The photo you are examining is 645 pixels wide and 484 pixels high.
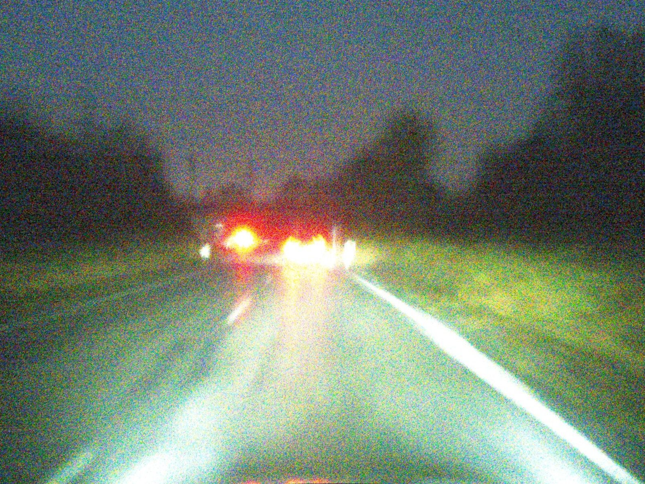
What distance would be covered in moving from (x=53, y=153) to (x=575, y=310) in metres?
23.1

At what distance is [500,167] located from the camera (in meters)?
29.5

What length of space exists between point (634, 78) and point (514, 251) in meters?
8.32

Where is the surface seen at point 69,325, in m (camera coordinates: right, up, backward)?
(-4.42, -1.39, -11.44)

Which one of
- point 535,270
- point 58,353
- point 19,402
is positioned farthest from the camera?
point 535,270

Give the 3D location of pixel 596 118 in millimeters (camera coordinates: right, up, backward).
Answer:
(7812, 3348, -18377)

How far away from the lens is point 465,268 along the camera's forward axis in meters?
27.2

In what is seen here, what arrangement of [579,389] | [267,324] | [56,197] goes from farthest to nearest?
[56,197], [267,324], [579,389]

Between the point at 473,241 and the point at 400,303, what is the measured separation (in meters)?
16.6

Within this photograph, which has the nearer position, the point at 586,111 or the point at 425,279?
the point at 586,111

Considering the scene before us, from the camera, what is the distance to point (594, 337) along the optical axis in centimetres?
1170

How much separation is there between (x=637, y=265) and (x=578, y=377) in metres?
8.97

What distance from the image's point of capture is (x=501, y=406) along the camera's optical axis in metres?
6.13

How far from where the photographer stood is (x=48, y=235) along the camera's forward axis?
27.4m

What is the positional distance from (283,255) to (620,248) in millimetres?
18209

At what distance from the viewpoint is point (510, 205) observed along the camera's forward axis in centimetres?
2402

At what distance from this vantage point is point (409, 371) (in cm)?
763

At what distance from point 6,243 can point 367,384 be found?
18650mm

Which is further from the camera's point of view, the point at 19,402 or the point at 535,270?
the point at 535,270

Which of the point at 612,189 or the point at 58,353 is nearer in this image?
the point at 58,353

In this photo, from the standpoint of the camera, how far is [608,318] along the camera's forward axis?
12.7m

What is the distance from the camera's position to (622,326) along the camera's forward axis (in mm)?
12100

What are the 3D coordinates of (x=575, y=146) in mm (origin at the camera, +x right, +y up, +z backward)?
(7435, 2670, -18982)
